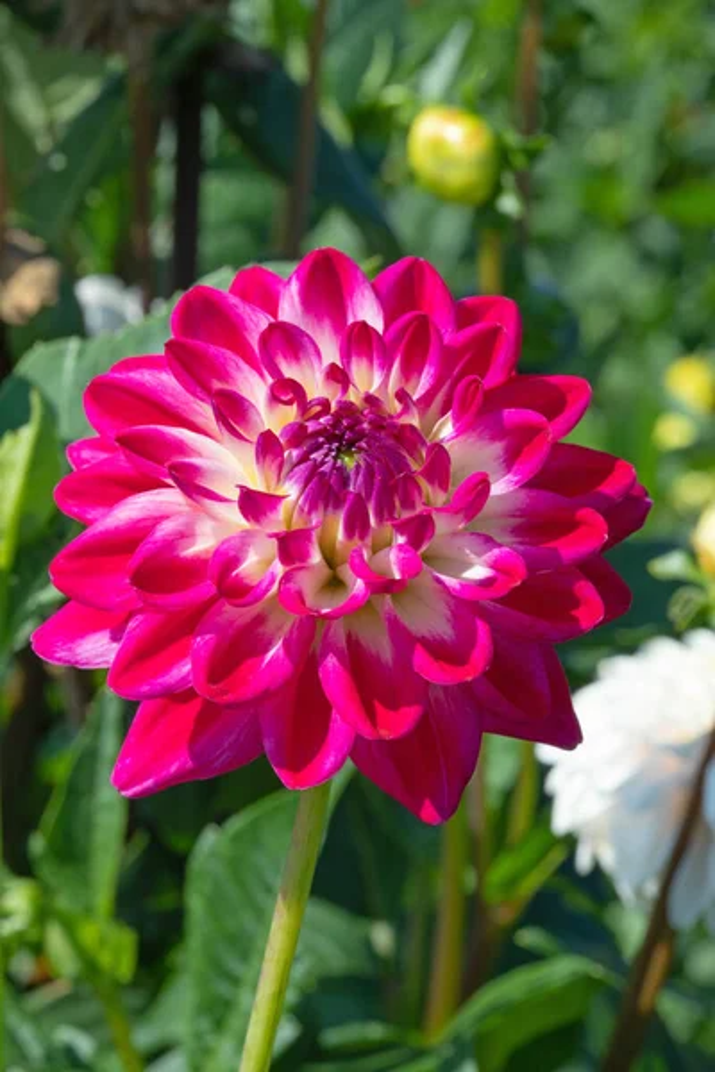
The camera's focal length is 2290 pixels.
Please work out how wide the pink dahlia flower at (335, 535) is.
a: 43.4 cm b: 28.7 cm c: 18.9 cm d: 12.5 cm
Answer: d
